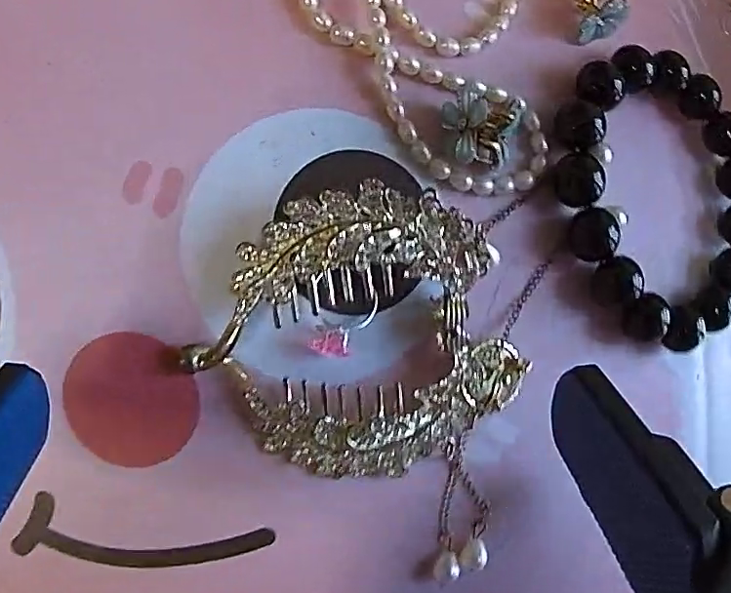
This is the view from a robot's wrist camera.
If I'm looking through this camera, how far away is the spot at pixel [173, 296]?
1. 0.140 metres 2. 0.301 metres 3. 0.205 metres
1
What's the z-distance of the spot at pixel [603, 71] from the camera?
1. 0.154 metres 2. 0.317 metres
1
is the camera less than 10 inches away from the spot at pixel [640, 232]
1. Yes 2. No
1
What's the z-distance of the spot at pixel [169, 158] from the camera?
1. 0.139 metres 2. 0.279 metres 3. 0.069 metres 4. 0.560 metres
1
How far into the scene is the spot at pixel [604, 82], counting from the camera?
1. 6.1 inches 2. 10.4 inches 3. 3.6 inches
1
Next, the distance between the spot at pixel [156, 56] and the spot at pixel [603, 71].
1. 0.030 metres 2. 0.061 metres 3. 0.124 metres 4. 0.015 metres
3
